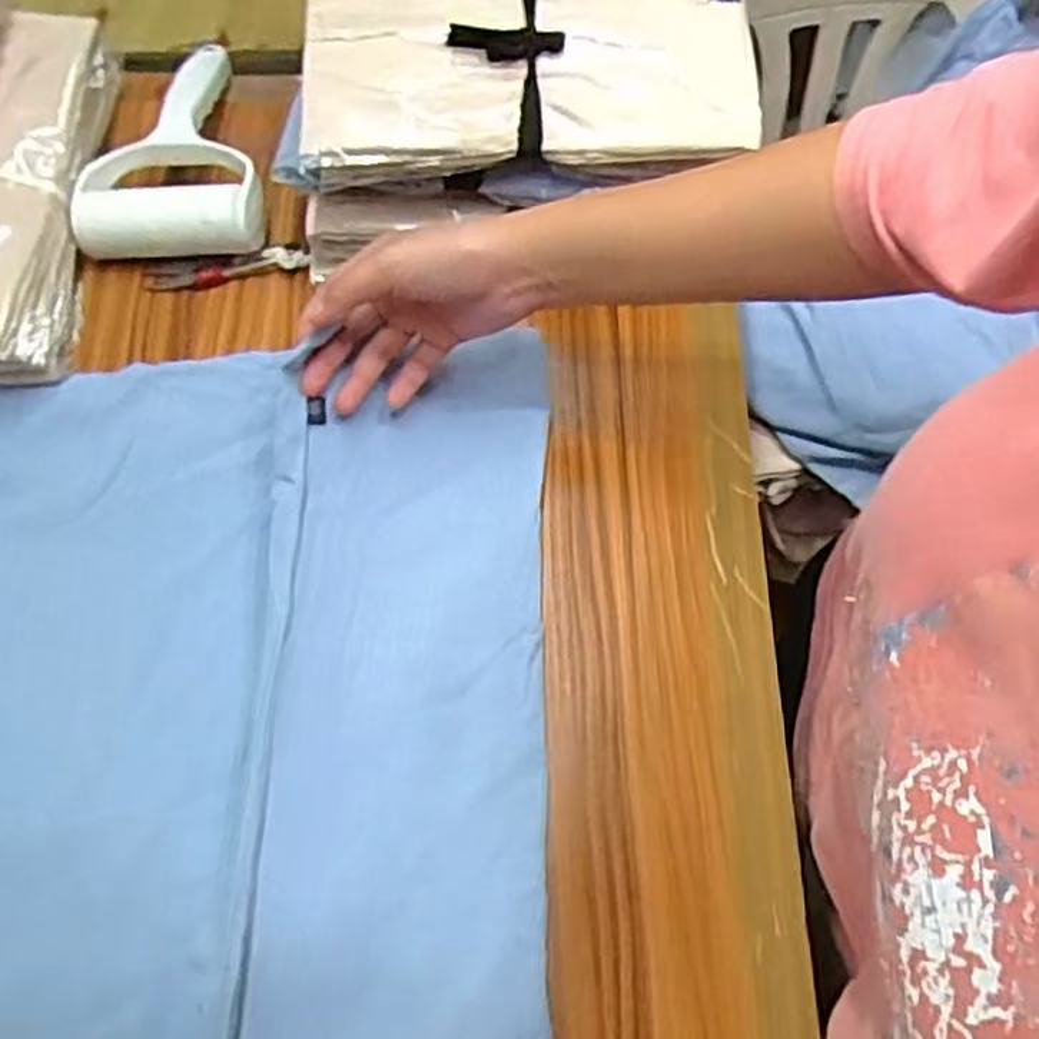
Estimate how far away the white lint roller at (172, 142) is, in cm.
60.1
